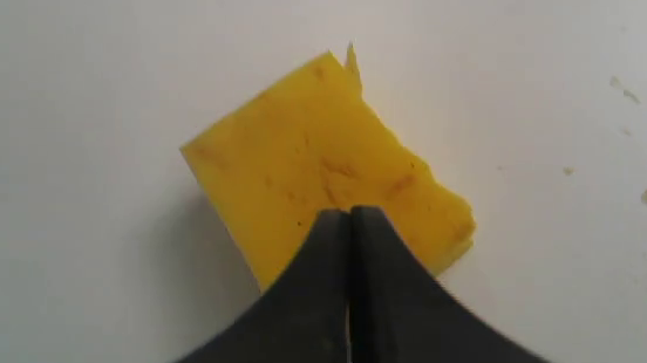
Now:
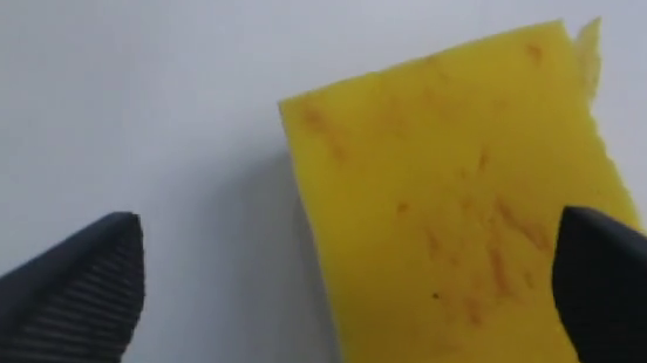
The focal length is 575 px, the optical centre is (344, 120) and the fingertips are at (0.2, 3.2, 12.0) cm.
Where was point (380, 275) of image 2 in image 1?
[265, 223]
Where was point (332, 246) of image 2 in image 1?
[233, 218]
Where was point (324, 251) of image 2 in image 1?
[229, 222]
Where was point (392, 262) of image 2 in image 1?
[270, 214]
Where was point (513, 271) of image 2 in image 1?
[339, 194]
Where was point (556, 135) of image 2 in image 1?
[343, 114]
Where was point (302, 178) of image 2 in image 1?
[205, 186]
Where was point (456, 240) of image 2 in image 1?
[303, 189]
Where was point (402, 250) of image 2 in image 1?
[274, 205]
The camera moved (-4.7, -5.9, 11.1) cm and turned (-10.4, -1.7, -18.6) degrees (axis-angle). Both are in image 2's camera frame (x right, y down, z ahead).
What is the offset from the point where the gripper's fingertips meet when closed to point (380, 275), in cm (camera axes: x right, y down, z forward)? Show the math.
Match in image 1: (265, 223)
Lens distortion: small
Without the rotation = (265, 223) rotated by (10.4, 1.7, 18.6) degrees = (271, 92)
Disparity in y = 92 - 275 = -183 px
Pixels from centre = 92 - 120 = -28 px
Depth = (focal length * move down - pixels from centre * move ahead) / disparity = (575 * (-5.9) - (-28) * 11.1) / (-183) = (-3392.5 - (-310.8)) / (-183) = -3081.7 / (-183) = 16.8 cm
Right of the camera = (x - centre x) * depth / focal length = (380 - 344) * 16.8 / 575 = 1.1 cm
Down from the camera = (y - centre y) * depth / focal length = (275 - 120) * 16.8 / 575 = 4.5 cm
From the fingertips = (right, down, depth) - fingertips = (1.1, 4.5, 16.8) - (0.2, 3.2, 12.0) = (0.9, 1.3, 4.8) cm
Between the fingers? no
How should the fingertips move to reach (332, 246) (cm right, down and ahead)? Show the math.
Match in image 1: (233, 218)
Lens distortion: small
Without the rotation = (233, 218) rotated by (10.4, 1.7, 18.6) degrees = (243, 77)
Disparity in y = 77 - 246 = -169 px
Pixels from centre = 77 - 120 = -43 px
Depth = (focal length * move down - pixels from centre * move ahead) / disparity = (575 * (-5.9) - (-43) * 11.1) / (-169) = (-3392.5 - (-477.3)) / (-169) = -2915.2 / (-169) = 17.2 cm
Right of the camera = (x - centre x) * depth / focal length = (332 - 344) * 17.2 / 575 = -0.4 cm
Down from the camera = (y - centre y) * depth / focal length = (246 - 120) * 17.2 / 575 = 3.8 cm
From the fingertips = (right, down, depth) - fingertips = (-0.4, 3.8, 17.2) - (0.2, 3.2, 12.0) = (-0.6, 0.6, 5.2) cm
Between the fingers? no
